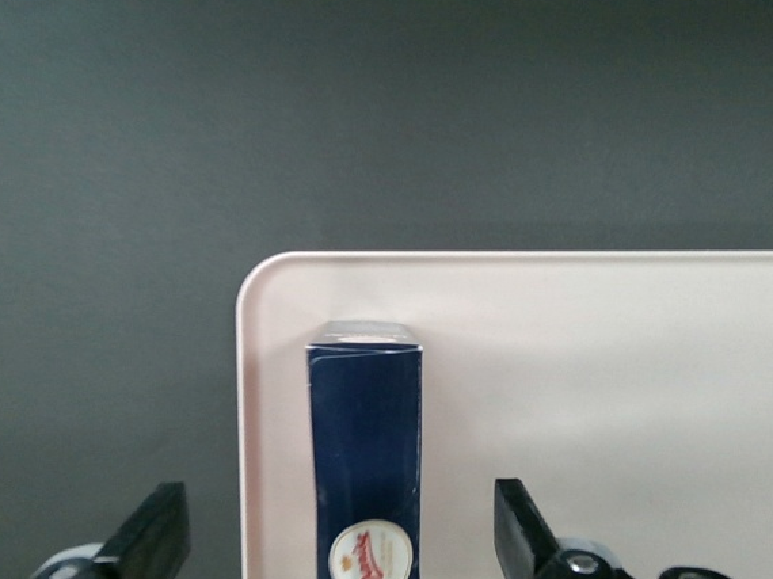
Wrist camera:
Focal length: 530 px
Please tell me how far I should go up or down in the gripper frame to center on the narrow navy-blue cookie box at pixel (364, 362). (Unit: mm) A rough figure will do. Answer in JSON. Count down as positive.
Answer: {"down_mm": -27}
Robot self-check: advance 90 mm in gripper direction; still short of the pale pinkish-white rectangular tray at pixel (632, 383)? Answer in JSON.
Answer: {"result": true}
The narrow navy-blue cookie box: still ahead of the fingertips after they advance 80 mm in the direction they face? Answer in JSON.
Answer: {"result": false}
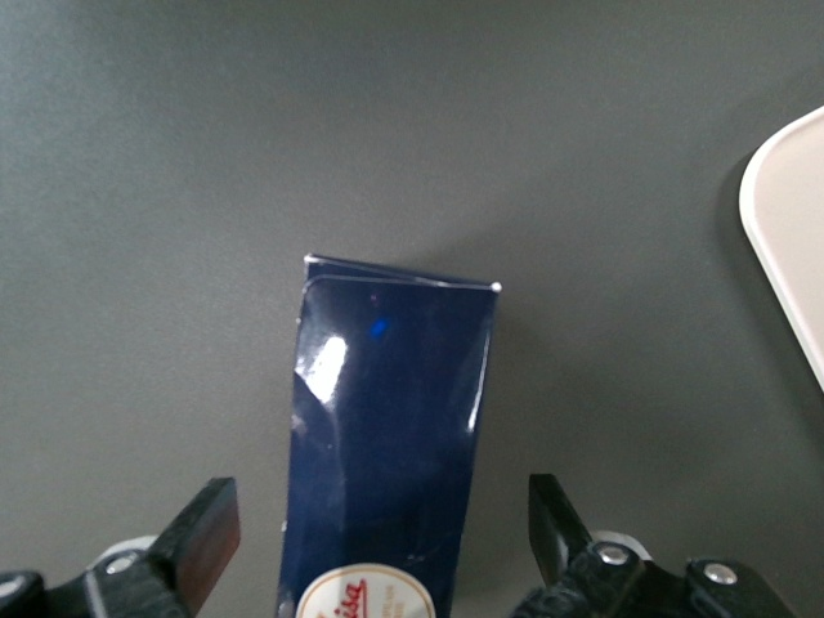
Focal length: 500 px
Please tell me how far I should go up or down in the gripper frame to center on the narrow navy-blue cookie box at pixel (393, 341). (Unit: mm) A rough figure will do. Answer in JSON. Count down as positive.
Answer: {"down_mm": -55}
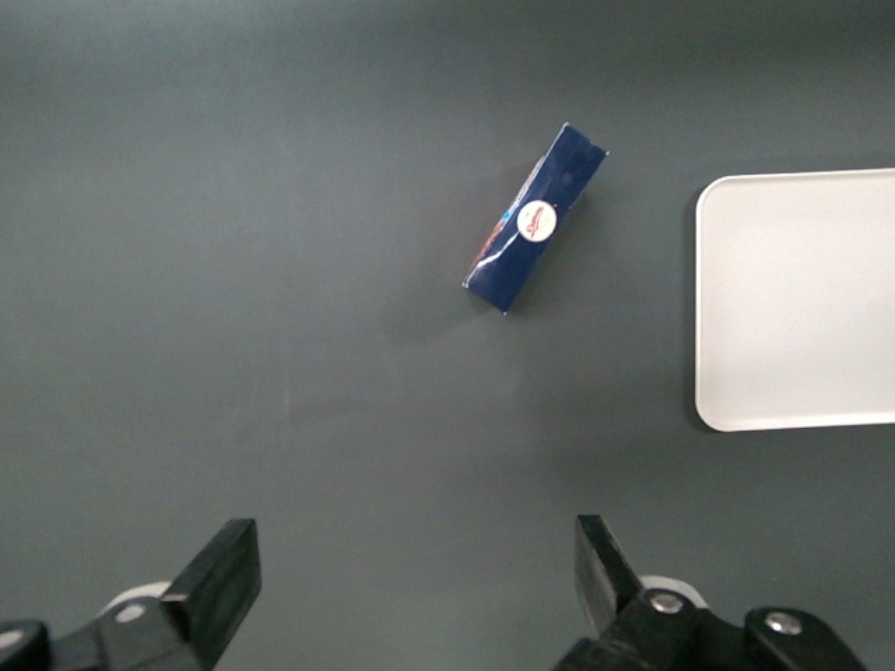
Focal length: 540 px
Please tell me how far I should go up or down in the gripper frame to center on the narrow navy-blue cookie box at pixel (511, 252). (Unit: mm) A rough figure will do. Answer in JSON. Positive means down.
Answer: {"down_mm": -78}
